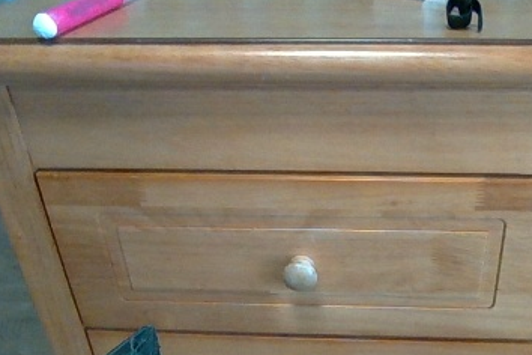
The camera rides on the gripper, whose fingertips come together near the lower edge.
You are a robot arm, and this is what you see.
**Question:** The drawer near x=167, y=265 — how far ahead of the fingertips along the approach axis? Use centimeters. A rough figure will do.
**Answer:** 31 cm

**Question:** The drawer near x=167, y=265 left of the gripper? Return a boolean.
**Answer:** true

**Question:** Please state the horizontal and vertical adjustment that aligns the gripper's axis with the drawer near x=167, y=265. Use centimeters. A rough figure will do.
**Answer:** left: 15 cm, then down: 21 cm

